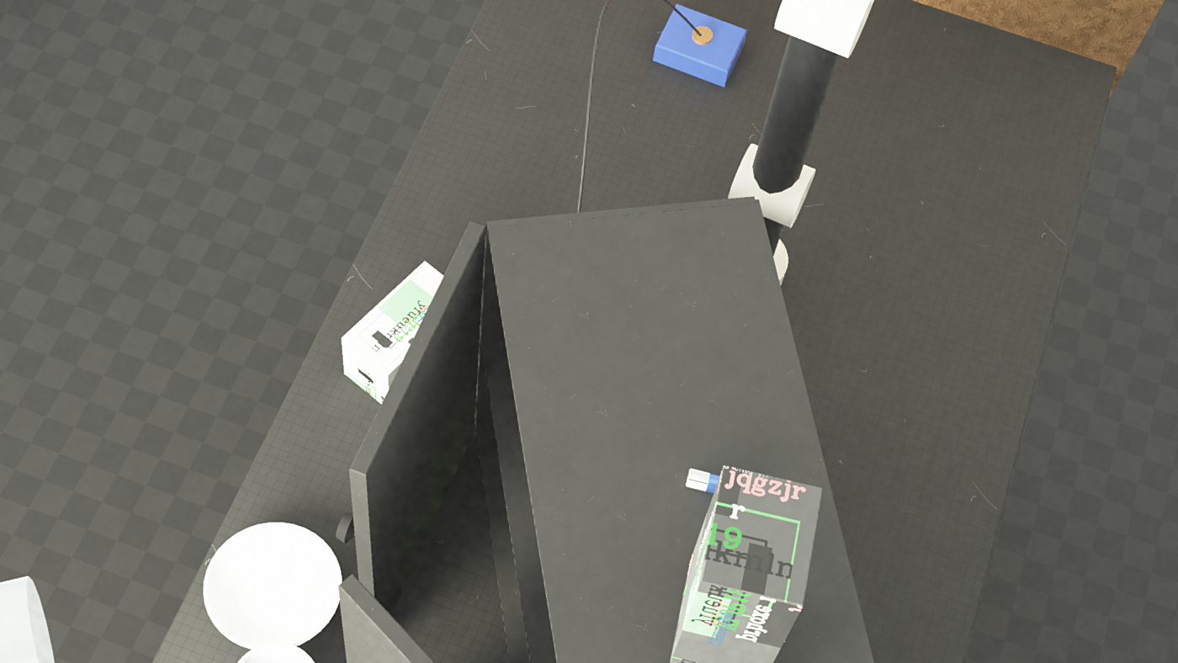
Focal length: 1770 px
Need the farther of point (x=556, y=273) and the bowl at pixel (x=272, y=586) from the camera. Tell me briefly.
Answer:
It would be the bowl at pixel (x=272, y=586).
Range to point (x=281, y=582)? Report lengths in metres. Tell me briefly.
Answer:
Estimated at 1.72 m.
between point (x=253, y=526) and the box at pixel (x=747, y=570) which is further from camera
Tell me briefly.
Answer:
I think point (x=253, y=526).
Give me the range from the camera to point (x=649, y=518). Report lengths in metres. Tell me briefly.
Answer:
The depth is 1.35 m.
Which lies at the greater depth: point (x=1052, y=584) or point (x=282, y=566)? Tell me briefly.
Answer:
That's point (x=1052, y=584).
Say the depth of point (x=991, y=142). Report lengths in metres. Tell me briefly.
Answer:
Depth: 2.05 m.
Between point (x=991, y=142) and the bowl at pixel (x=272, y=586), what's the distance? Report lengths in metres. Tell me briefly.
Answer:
I'd say 0.96 m.
